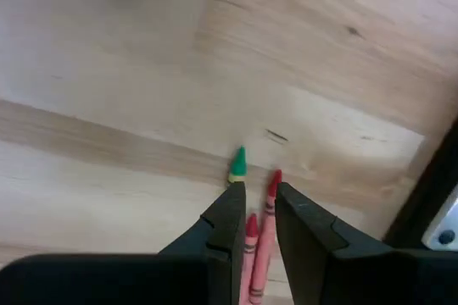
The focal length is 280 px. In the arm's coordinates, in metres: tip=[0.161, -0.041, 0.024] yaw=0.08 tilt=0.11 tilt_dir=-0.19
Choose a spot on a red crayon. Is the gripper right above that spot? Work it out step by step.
Red crayon: pixel (266, 242)
Spot straight below the gripper: (251, 159)
Error right in the picture ≈ 0.010 m
Error up in the picture ≈ -0.051 m
Picture right, in the arm's axes = (cos(yaw), sin(yaw)) = (cos(0.08), sin(0.08)) = (0.997, 0.080)
Picture up, in the arm's axes = (-sin(yaw), cos(yaw)) = (-0.080, 0.997)
Move = error right × picture right + error up × picture up = 0.010 × (0.997, 0.080) + (-0.051) × (-0.080, 0.997) = (0.014, -0.050) m
Goal = tip + move = (0.161, -0.041) + (0.014, -0.050) = (0.175, -0.091) m
Length of the move = √(0.014² + (-0.050)²) = 0.052 m
Lined up (within 0.02 m)? 0.052 ≥ 0.02, so no
